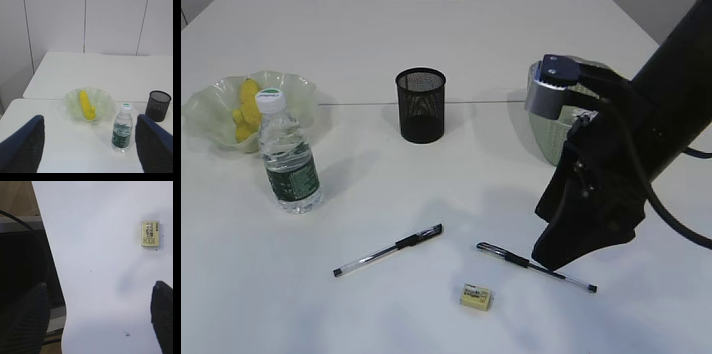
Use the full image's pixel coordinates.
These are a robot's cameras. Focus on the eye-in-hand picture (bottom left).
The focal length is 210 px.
Tell me if the eraser at column 150, row 233 is wider than 0.88 cm.
Yes
Let me know the length of the eraser at column 150, row 233. Round it.
3 cm
